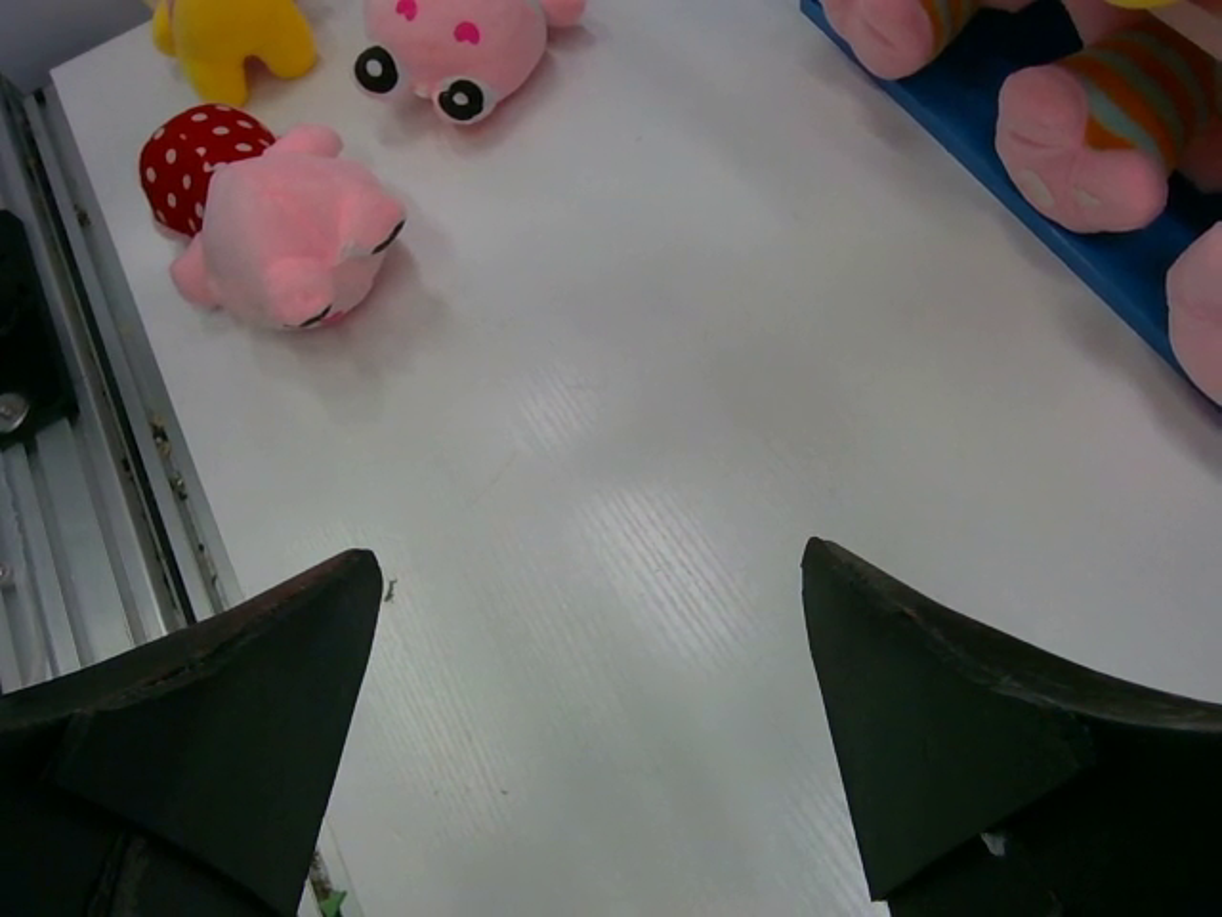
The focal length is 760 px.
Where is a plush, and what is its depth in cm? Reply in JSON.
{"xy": [461, 56], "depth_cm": 47.1}
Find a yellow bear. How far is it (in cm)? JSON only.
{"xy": [210, 37], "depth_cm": 51.9}
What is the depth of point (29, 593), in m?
0.41
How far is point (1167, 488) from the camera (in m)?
0.35
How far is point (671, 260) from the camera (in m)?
0.45
